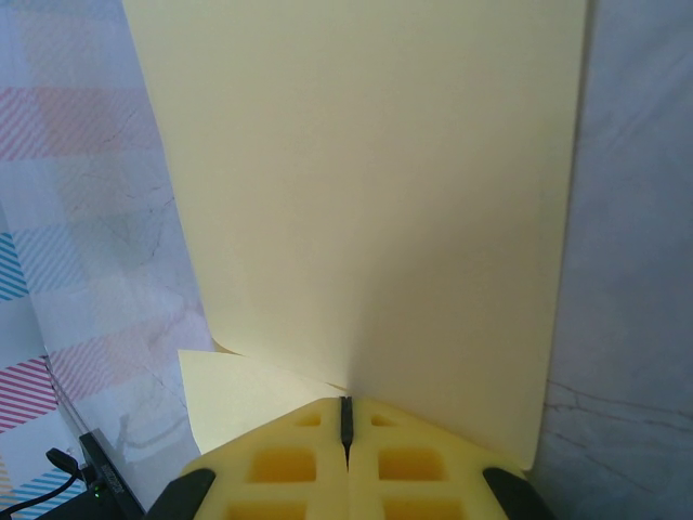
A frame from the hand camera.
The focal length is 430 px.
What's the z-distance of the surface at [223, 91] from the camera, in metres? ~0.100 metres.
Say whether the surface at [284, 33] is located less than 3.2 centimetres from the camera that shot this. Nope.
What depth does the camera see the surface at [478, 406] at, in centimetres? ~7.0 centimetres.
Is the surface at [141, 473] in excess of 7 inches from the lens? Yep.
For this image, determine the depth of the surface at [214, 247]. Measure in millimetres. ~123 millimetres.
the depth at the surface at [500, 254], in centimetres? ~6.1 centimetres.
